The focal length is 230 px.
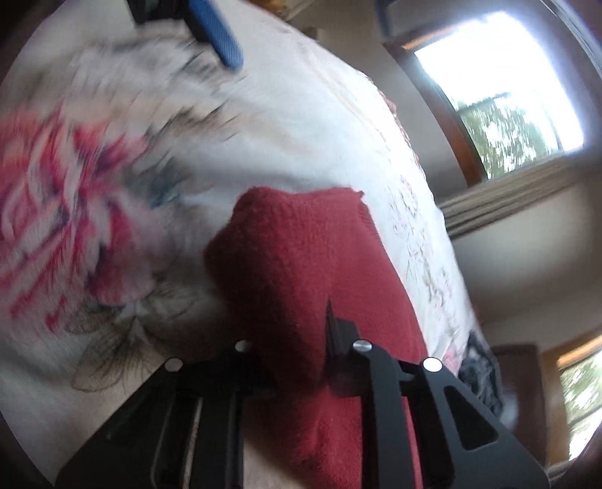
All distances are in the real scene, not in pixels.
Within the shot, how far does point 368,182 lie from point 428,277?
336 mm

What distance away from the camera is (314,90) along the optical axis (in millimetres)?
342

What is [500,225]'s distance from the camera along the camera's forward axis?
1.245 meters

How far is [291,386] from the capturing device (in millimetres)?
78

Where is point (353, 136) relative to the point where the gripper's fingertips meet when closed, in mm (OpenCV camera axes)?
(104, -267, 307)

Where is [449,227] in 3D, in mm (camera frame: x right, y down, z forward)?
(1062, -142, 1439)

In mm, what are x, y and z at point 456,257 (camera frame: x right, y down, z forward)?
(1195, 82, 1514)

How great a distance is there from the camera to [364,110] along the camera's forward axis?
63.6 centimetres

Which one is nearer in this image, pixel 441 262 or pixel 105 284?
pixel 105 284

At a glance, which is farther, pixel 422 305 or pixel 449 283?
pixel 449 283

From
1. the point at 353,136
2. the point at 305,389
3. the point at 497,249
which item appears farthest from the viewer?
the point at 497,249

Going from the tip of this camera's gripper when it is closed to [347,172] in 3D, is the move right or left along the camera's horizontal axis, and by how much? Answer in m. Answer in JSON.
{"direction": "right", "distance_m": 0.068}

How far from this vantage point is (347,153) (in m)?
0.366

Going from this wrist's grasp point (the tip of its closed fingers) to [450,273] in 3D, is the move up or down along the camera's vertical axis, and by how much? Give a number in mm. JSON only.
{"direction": "down", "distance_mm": 80}

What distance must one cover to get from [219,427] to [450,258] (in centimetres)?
123.5

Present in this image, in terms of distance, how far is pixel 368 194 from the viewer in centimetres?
39.2

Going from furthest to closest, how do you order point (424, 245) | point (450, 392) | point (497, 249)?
point (497, 249)
point (424, 245)
point (450, 392)

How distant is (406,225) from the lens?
558mm

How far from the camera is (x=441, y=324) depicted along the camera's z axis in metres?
0.512

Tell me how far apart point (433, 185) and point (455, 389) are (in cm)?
187.2

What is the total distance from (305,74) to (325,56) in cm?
35.8

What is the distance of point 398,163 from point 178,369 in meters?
0.838

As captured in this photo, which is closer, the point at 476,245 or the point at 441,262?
the point at 441,262

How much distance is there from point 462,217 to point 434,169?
435 millimetres

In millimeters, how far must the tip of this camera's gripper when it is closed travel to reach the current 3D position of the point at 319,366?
51

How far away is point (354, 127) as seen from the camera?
46.8cm

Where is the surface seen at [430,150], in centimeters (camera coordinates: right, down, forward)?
(99.4, -75.0, 148.6)
